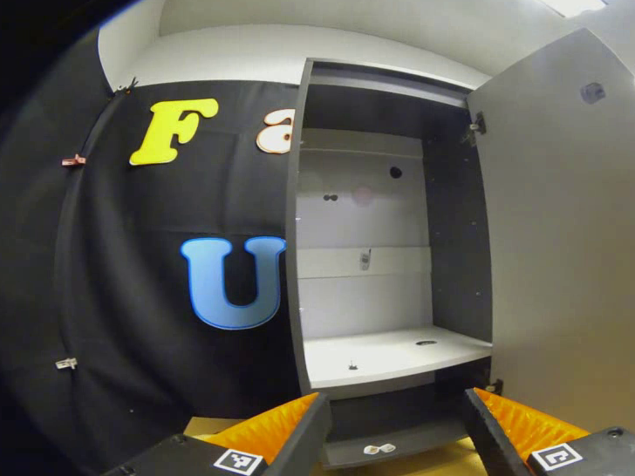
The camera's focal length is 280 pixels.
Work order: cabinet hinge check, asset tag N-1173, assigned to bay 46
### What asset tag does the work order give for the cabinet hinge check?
The asset tag given is N-1173.

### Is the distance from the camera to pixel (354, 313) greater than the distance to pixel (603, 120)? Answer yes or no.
Yes

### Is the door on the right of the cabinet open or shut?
The cabinet door is swung open.

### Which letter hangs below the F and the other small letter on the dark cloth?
A letter U hangs below them on the cloth.

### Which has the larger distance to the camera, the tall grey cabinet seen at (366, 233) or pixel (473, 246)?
tall grey cabinet seen at (366, 233)

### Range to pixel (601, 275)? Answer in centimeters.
19.9

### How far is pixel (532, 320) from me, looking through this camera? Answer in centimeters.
30.7

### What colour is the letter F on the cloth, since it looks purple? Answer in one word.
Yellow

